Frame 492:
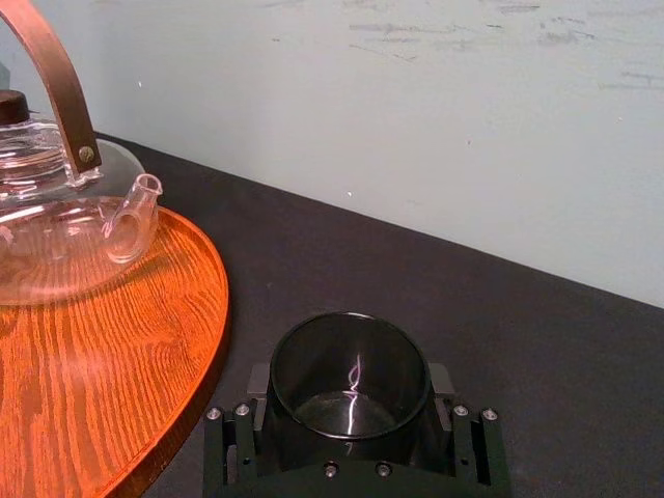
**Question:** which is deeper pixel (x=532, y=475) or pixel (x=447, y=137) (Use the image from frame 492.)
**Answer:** Depth comparison of pixel (x=532, y=475) and pixel (x=447, y=137): the farther is pixel (x=447, y=137).

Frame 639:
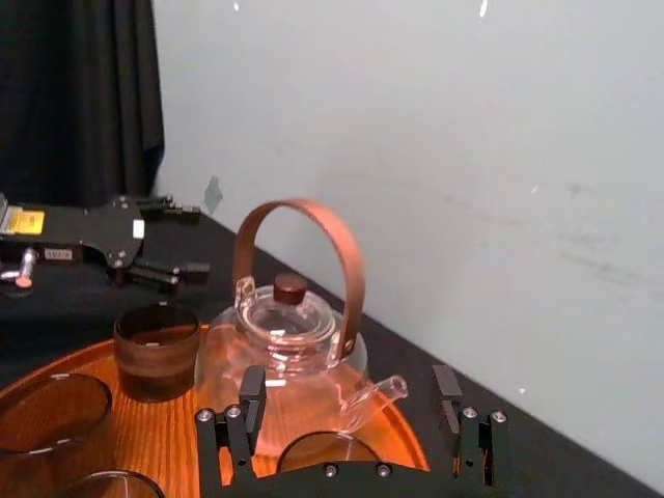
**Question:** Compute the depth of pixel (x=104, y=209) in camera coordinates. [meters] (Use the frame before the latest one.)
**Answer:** The estimated depth of pixel (x=104, y=209) from the camera is 0.258 m.

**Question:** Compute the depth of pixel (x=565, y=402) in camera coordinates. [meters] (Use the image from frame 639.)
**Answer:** From where the picture was taken, pixel (x=565, y=402) is about 0.389 m away.

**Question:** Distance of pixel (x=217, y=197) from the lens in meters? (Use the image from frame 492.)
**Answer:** Pixel (x=217, y=197) sits 0.423 m from the camera.

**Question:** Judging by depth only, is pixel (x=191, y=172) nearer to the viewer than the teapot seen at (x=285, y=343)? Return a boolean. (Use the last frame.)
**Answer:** false

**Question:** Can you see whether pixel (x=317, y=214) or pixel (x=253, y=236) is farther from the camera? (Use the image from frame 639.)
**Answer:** In terms of distance to the camera, between pixel (x=317, y=214) and pixel (x=253, y=236) the larger belongs to pixel (x=253, y=236).

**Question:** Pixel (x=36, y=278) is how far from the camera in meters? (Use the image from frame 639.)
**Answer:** The distance between the lens and pixel (x=36, y=278) is 0.507 m.

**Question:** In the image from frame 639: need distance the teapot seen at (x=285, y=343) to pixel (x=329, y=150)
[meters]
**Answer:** The Euclidean distance from the teapot seen at (x=285, y=343) to pixel (x=329, y=150) measures 0.340 m.

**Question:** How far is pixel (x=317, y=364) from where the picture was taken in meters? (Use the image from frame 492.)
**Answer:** In camera coordinates, pixel (x=317, y=364) has a depth of 0.199 m.

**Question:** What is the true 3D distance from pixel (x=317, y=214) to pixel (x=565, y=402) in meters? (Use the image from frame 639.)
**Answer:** Measured in 3D, the distance from pixel (x=317, y=214) to pixel (x=565, y=402) is 0.308 m.

